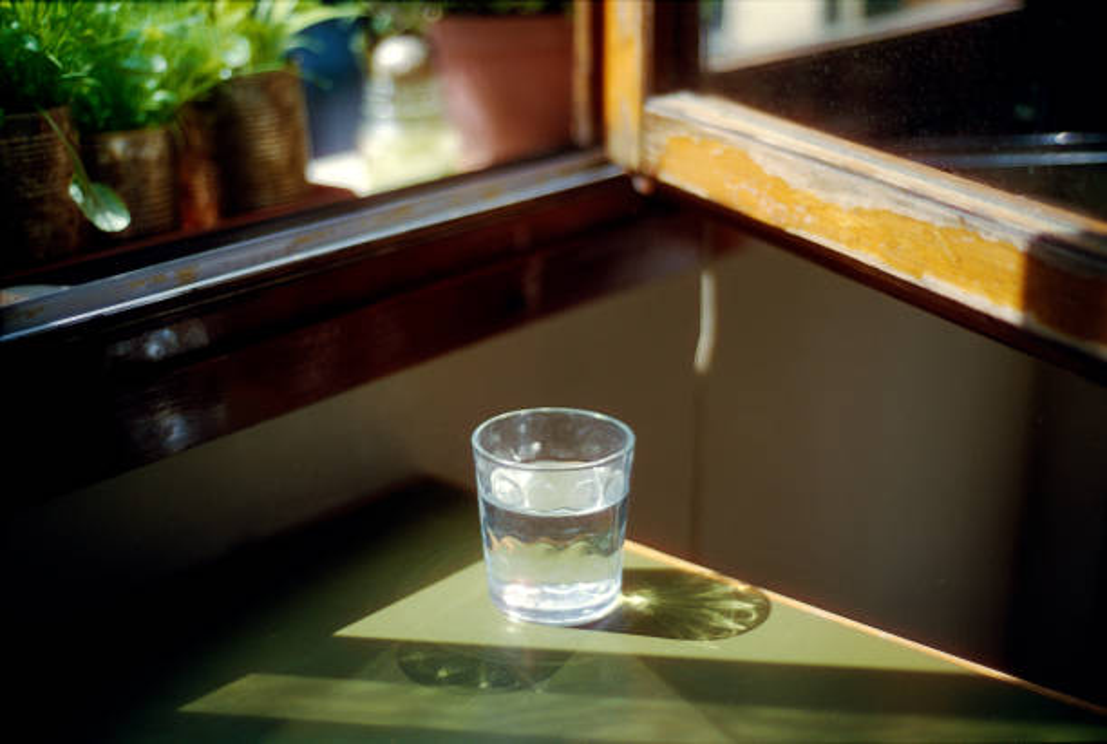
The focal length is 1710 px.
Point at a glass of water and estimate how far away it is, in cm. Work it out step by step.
Location: (554, 511)
Edge pixels: (550, 408), (556, 623)
Span in the image = sqrt((556 - 550)^2 + (623 - 408)^2) = 215 px
True span: about 10.1 cm
Distance = focal length * true span / span in the image = 1710 * 10.1 / 215 = 80.3 cm
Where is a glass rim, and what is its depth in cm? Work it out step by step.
Location: (554, 464)
Edge pixels: (471, 440), (633, 438)
Span in the image = sqrt((633 - 471)^2 + (440 - 438)^2) = 162 px
True span: about 7.9 cm
Distance = focal length * true span / span in the image = 1710 * 7.9 / 162 = 83.4 cm
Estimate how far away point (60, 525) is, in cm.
82.3
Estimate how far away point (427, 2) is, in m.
1.150
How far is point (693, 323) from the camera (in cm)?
118.8
